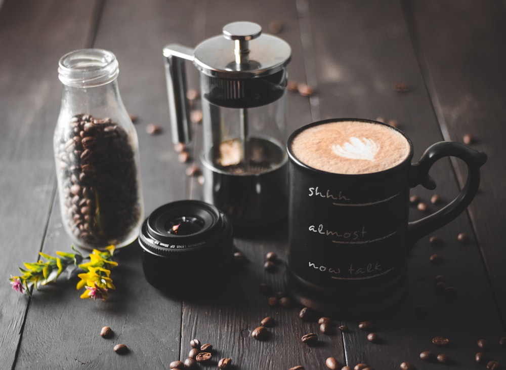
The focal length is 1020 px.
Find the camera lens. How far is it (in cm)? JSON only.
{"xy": [185, 245], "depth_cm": 74.2}
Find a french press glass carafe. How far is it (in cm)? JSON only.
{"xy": [238, 120], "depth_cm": 86.3}
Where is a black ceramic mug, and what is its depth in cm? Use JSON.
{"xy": [359, 212], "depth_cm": 69.3}
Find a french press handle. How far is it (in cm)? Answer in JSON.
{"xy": [177, 91], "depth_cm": 84.3}
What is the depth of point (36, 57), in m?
1.095
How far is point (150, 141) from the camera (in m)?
0.952
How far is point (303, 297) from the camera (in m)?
0.745
